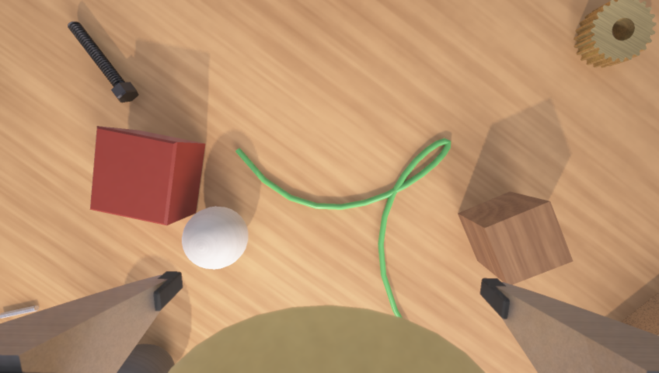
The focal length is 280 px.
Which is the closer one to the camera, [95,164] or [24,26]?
[95,164]

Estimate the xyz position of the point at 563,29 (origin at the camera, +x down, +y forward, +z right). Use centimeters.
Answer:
(-9.8, 17.5, 14.7)

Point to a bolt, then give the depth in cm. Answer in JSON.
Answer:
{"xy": [104, 64], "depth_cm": 18.2}

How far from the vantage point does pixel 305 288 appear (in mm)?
205

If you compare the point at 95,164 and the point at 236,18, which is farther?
the point at 236,18

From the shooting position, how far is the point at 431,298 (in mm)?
201

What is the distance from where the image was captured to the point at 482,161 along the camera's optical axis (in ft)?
0.615

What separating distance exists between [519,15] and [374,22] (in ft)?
0.295

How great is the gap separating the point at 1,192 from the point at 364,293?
10.93 inches

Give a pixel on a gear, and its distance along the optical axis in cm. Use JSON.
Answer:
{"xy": [625, 29], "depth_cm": 16.7}

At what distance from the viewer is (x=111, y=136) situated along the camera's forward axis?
0.160m

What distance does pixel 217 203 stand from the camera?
200mm

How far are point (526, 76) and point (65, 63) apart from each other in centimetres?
30.8

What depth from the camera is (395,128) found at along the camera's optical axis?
18.7 cm

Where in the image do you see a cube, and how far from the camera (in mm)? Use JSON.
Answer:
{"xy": [515, 236], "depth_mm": 155}

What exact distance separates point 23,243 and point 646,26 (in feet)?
1.437

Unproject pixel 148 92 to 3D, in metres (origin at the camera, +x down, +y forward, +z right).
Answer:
(-0.064, 0.192, -0.125)

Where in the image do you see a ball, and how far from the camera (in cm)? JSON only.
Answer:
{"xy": [214, 238], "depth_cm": 16.3}

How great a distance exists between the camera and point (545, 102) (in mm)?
181

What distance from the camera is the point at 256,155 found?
0.637 feet

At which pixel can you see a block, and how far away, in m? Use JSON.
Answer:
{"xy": [145, 175], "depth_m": 0.162}
